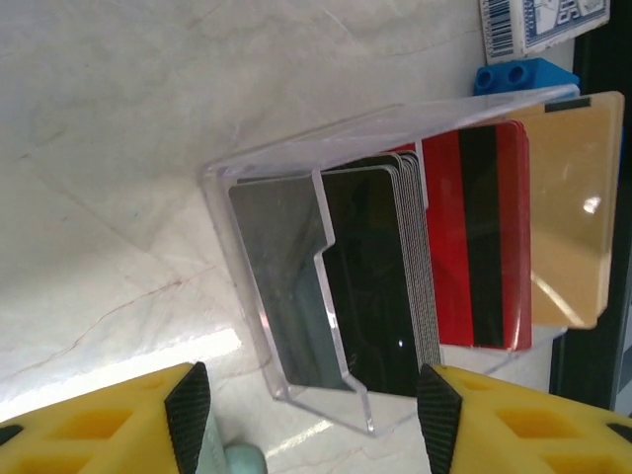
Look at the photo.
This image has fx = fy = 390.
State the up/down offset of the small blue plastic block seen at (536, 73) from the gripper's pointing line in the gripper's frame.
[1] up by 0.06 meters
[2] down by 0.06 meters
1
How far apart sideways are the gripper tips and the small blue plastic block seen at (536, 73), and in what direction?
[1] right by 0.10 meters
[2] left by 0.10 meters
1
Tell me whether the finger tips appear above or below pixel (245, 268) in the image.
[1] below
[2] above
1
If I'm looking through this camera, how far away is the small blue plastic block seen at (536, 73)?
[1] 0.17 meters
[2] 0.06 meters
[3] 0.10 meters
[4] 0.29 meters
1
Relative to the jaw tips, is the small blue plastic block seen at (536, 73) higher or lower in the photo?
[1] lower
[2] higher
2
